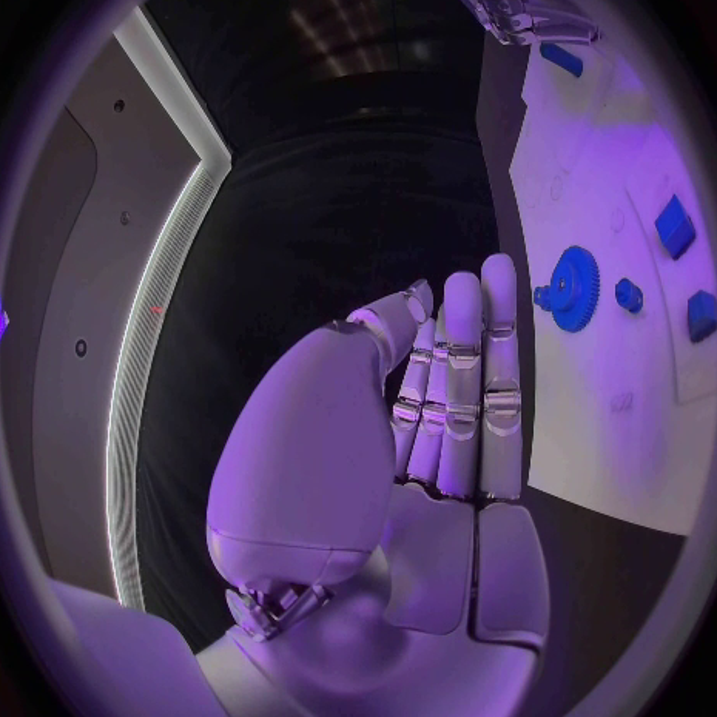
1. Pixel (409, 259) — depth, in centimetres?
The depth is 68.9 cm.
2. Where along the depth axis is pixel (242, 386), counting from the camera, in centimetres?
Its depth is about 74.8 cm.
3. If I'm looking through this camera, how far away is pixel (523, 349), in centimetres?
The camera is 22.3 cm from pixel (523, 349).
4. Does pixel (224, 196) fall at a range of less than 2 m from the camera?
yes
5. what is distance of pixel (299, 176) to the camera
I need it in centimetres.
Its depth is about 86.6 cm.
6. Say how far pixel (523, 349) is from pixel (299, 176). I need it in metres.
Around 1.093 m, point to point.
